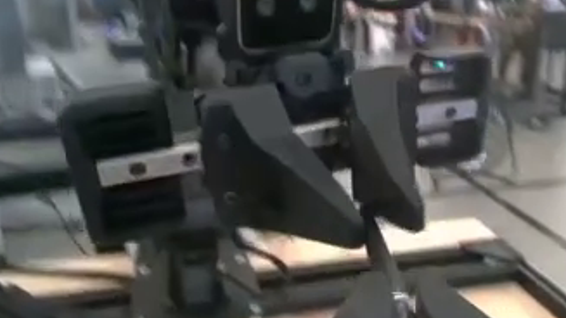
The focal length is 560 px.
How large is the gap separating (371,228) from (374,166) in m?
0.034

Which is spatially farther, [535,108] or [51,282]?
[535,108]

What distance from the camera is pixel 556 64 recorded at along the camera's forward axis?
15.051 ft

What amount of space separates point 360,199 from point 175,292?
38.7cm

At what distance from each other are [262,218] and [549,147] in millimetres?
4230

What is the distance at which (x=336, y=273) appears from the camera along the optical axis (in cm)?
63.1

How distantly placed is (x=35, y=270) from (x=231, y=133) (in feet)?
1.739

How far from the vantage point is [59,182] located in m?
0.870

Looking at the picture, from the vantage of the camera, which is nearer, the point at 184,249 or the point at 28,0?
the point at 184,249

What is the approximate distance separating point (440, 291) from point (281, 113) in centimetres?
12.8

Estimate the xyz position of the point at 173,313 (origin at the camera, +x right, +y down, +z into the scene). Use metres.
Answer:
(-0.105, 0.152, 0.556)

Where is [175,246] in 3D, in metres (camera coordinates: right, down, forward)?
(-0.100, 0.083, 0.542)

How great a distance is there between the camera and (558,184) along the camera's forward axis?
130.47 inches

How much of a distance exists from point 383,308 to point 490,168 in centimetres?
366.4

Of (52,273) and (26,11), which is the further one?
(26,11)

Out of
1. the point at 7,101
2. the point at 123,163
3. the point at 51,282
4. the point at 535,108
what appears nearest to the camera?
the point at 123,163

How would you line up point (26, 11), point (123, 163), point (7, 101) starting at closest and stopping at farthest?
point (123, 163)
point (7, 101)
point (26, 11)

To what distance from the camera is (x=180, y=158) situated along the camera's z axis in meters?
0.245

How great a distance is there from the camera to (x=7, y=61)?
2781 millimetres

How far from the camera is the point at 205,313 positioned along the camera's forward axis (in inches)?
21.96

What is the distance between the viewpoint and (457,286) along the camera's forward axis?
2.027 feet

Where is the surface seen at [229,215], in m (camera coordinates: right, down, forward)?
(-0.021, 0.022, 0.226)

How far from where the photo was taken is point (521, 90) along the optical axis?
474.9 centimetres
